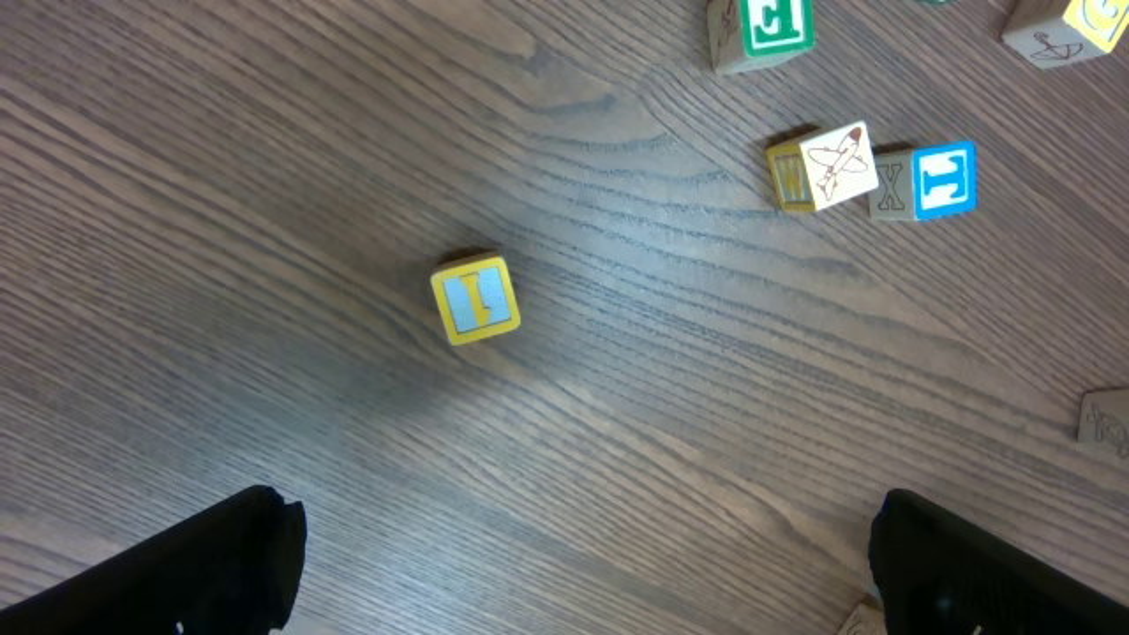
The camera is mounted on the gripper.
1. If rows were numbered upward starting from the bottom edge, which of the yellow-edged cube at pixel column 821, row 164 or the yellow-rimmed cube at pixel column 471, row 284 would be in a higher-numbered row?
The yellow-edged cube.
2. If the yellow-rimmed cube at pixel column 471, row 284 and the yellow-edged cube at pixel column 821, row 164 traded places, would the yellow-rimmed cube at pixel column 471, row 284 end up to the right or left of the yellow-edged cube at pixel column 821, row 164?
Right.
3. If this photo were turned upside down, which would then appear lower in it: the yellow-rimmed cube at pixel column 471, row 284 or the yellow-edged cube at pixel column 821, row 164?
The yellow-edged cube.
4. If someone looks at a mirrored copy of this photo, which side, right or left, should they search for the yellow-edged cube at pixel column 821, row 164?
Left.
